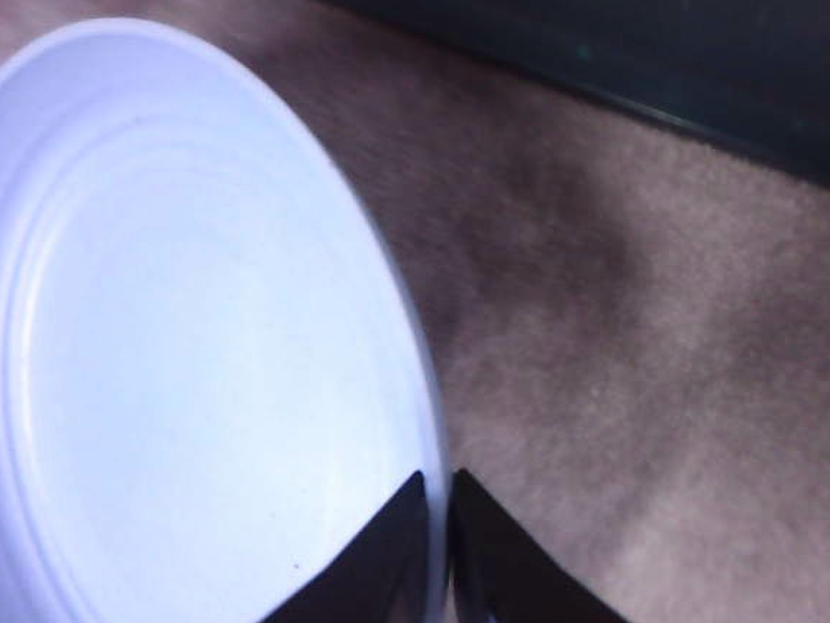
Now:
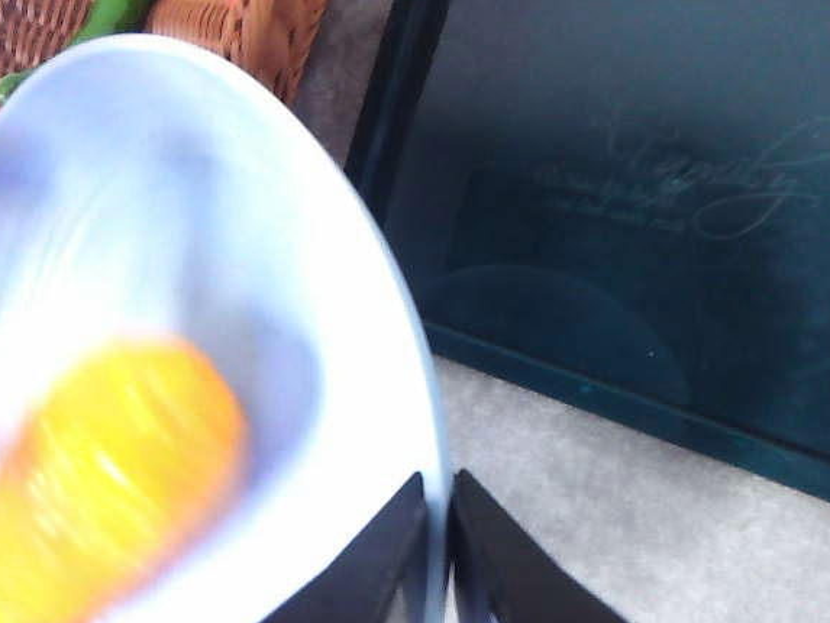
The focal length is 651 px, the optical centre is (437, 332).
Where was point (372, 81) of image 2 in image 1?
out of view
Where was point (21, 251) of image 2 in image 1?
out of view
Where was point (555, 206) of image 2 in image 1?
out of view
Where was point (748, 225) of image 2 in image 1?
out of view
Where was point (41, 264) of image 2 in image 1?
out of view
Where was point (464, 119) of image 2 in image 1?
out of view
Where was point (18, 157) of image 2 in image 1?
out of view
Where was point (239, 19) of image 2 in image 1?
out of view
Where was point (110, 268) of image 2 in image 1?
out of view
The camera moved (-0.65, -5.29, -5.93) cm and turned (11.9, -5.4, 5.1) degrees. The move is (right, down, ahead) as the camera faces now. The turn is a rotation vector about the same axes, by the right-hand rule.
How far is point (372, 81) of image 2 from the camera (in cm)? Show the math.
Same point in image 1: out of view, so can't triangulate
Depth ≈ 28.3 cm
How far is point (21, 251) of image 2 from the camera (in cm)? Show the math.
Same point in image 1: out of view, so can't triangulate
Depth ≈ 19.8 cm
